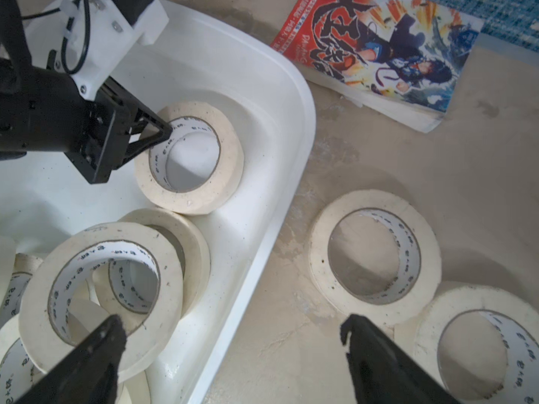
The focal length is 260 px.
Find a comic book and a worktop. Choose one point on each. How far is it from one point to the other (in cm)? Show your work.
Comic book: at (383, 37), depth ≈ 30.2 cm
Worktop: at (388, 152), depth ≈ 29.0 cm
Gap across the image ≈ 12.9 cm
Depth gap = 30.2 - 29.0 = 1.2 cm
Total distance = √(gap across the image² + depth gap²) = √(12.9² + 1.2²) = 13.0 cm
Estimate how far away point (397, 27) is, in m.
0.303
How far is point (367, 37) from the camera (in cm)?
30.4
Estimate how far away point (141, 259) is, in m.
0.225
